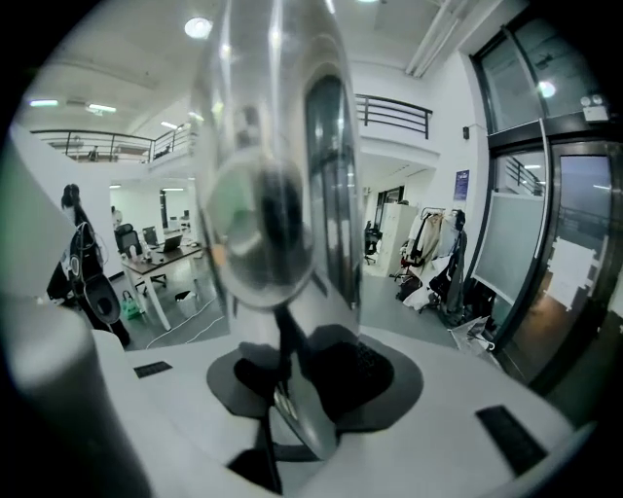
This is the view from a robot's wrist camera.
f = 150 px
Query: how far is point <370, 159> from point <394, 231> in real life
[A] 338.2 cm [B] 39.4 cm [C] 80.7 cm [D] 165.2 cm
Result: [D] 165.2 cm
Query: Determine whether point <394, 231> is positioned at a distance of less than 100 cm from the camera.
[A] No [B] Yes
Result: [A] No
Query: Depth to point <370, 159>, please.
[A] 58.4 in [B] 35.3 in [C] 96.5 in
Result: [C] 96.5 in
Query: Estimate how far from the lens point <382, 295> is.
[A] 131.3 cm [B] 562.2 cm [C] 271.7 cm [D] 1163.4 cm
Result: [C] 271.7 cm
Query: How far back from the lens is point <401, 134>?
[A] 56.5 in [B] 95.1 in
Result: [B] 95.1 in
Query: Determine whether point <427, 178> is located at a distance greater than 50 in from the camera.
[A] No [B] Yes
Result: [B] Yes
